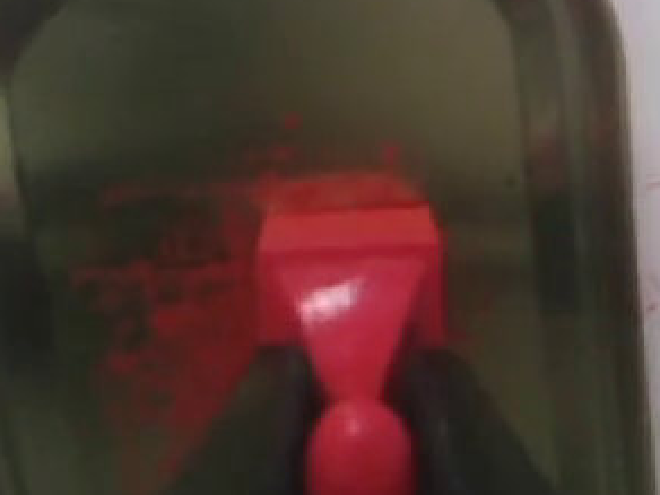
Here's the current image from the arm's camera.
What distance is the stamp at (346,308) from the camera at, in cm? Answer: Around 11.4 centimetres.
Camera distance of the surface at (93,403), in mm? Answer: Around 138 millimetres.
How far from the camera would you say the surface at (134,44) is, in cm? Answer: 12.8 centimetres or so.
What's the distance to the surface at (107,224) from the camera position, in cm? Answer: Roughly 13.2 centimetres from the viewpoint.
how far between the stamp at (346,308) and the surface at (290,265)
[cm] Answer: 0.8 centimetres
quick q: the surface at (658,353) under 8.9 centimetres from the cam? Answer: no
